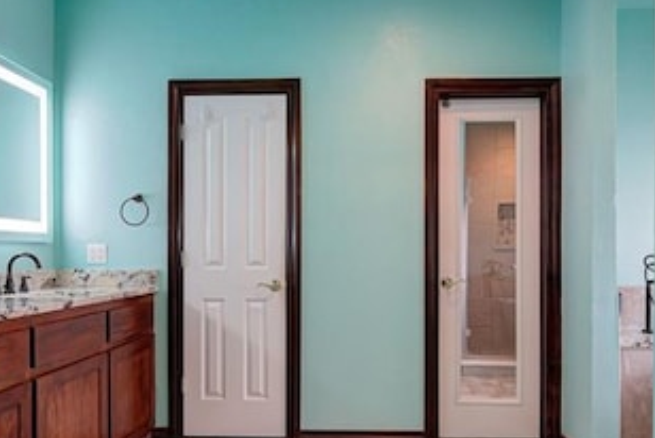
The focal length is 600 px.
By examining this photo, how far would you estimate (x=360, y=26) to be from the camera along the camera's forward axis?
349 centimetres

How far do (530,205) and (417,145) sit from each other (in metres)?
0.73

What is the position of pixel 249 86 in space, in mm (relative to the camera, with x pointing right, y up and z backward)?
(-433, 742, -3499)

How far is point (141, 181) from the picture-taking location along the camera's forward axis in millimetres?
3508

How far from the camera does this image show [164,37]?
3.55m

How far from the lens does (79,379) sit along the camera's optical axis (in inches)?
99.3

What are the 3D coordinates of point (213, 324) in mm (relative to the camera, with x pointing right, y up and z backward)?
(-650, -616, -3470)

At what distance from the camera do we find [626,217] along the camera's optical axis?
385cm

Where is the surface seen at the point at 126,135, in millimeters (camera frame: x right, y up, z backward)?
(-1141, 468, -3529)

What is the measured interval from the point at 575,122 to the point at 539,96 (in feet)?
1.02

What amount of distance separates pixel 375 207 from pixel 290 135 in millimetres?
633

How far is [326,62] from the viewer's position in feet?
11.4

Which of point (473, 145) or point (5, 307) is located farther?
point (473, 145)

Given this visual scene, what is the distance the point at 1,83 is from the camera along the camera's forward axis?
10.0 feet

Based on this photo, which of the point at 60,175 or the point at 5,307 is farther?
the point at 60,175

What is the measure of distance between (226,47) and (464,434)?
2.59 meters

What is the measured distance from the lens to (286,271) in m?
3.43

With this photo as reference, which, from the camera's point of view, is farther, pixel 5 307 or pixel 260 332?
pixel 260 332

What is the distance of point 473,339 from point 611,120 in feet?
4.54

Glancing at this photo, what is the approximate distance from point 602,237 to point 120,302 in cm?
240

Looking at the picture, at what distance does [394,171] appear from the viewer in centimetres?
341
